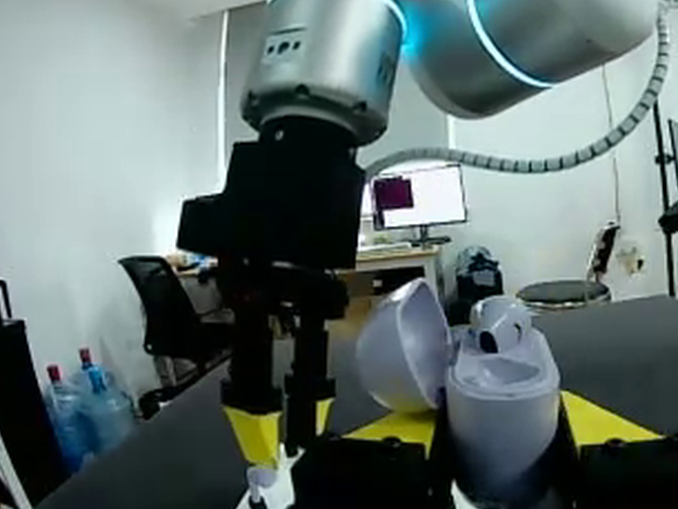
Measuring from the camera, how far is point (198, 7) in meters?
2.944

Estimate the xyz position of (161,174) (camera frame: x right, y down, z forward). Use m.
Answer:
(-1.198, -0.478, 2.900)

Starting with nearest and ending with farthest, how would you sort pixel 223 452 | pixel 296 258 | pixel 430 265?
pixel 296 258, pixel 223 452, pixel 430 265

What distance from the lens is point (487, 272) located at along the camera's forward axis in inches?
96.36

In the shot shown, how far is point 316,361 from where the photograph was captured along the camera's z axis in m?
0.290

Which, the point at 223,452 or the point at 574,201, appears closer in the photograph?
the point at 223,452

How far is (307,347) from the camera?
0.289 metres

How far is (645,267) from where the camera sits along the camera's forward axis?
2.483 metres

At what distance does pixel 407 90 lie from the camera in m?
2.793

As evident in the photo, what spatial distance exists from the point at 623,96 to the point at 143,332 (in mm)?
3295

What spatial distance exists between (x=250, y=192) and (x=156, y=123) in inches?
116.34

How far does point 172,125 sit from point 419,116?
5.513 feet

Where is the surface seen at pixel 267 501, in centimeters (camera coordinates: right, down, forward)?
(-6.1, 16.4, 28.8)

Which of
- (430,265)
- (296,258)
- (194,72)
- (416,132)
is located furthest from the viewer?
(194,72)

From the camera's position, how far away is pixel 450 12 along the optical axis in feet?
0.808

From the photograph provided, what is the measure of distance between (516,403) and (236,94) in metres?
3.299

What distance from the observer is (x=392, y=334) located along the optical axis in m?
0.117

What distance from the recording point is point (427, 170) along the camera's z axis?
2.521m

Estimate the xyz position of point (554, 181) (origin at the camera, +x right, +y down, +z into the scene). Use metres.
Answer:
(1.292, -0.446, 2.592)

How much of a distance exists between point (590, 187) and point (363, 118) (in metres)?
2.747

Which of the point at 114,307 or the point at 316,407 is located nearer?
the point at 316,407

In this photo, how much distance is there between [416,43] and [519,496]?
0.850 ft

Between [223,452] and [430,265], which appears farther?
[430,265]
